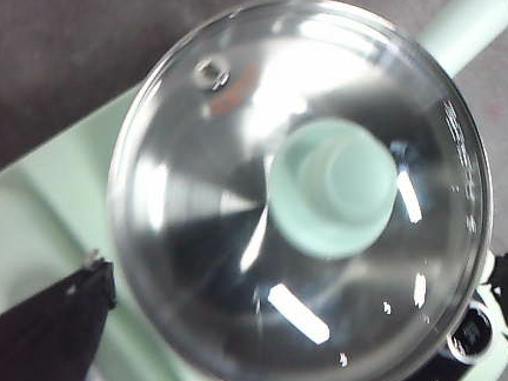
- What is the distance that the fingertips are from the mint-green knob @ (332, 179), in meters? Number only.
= 0.053
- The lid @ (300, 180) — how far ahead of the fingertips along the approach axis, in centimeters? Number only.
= 6.4
